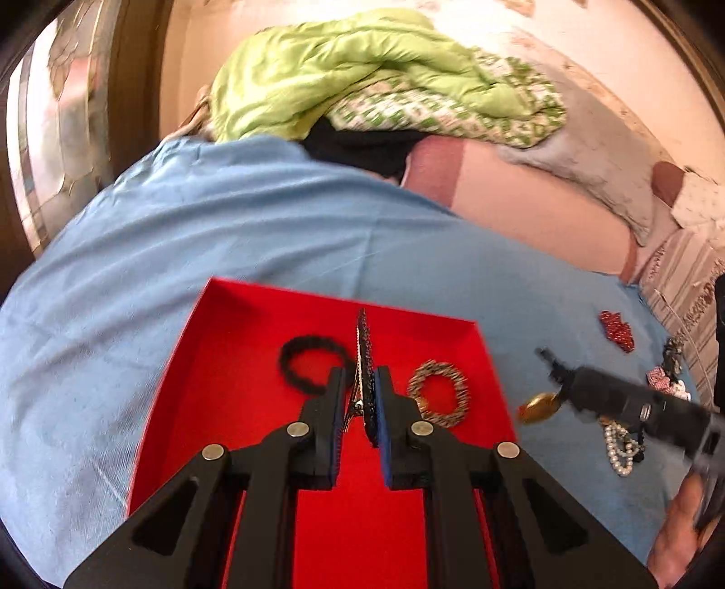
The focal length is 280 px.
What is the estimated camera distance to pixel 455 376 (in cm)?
22.4

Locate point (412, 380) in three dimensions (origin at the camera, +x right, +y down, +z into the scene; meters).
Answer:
(0.042, 0.062, 0.213)

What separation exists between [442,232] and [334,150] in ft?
0.955

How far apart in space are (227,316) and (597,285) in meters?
0.786

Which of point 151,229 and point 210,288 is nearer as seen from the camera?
point 210,288

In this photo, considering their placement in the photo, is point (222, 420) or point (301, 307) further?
point (301, 307)

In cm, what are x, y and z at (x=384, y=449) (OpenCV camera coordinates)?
(0.7, 4.3, 7.4)

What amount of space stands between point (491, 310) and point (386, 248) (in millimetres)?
159

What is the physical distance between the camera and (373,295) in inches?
11.38

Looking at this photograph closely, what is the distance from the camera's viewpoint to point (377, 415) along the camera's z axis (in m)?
0.097

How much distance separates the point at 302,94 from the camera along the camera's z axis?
0.422 metres

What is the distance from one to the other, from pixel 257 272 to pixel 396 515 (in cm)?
24.0

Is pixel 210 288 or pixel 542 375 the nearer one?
pixel 210 288

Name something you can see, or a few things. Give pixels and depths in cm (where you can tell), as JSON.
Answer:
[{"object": "beaded ring", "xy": [438, 393]}, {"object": "bed sheet", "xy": [227, 236], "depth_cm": 28.2}, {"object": "quilt", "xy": [354, 73], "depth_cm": 44.6}, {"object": "pearl strand", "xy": [620, 449]}, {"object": "dark ring", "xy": [308, 365]}, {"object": "tray", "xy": [458, 338], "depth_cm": 25.3}]

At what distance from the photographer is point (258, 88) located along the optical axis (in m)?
0.414

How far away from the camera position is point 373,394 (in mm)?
108

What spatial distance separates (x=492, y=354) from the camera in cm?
27.0

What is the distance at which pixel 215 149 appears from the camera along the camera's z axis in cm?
42.3
